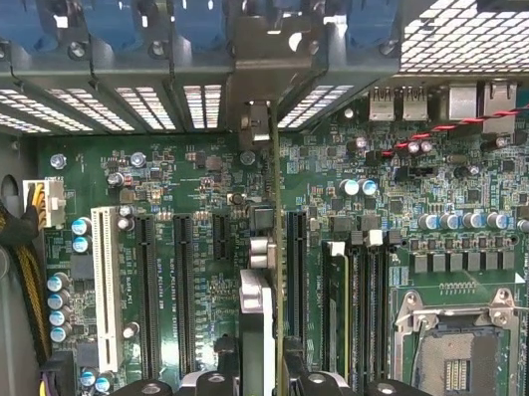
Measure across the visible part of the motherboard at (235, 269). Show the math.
True size ≈ 27.6 cm
Edge pixels: (46, 268), (528, 273)
Apparent size = sqrt((528 - 46)^2 + (273 - 268)^2) = 482 px
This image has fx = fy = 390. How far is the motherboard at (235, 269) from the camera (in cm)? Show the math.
Distance from the camera = focal length * true size / apparent size = 390 * 27.6 / 482 = 22.3 cm
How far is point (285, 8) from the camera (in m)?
0.097
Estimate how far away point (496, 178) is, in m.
0.224
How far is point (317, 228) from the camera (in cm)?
21.9
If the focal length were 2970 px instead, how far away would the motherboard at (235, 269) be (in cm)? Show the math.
Distance from the camera = focal length * true size / apparent size = 2970 * 27.6 / 482 = 170.1 cm
